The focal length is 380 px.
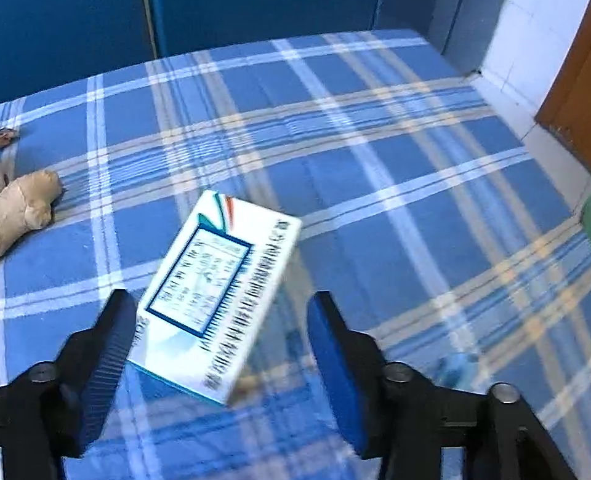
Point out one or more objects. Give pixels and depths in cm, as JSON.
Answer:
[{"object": "white-and-teal carton", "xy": [218, 300], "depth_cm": 15.1}]

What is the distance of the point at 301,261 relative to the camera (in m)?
0.18

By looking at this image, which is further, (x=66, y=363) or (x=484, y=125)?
(x=484, y=125)

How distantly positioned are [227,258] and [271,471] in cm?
9.4

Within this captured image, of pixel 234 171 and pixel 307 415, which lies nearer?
pixel 307 415

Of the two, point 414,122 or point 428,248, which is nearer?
point 428,248

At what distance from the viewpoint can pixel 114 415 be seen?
0.14 m

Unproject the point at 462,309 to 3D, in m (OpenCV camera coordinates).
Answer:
(0.087, 0.037, 0.180)

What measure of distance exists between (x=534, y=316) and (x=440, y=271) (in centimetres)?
6.7

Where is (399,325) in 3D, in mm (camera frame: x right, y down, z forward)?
(50, 41, 174)

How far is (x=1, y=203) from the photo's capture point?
0.15 m

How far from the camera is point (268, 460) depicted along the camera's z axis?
137 millimetres

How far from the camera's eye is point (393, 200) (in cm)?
21.0

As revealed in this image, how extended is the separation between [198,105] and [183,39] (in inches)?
11.79

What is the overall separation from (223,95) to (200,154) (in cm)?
5.8

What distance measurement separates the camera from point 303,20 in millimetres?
565

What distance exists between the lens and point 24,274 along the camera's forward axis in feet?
0.53

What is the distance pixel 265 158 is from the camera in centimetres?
21.4
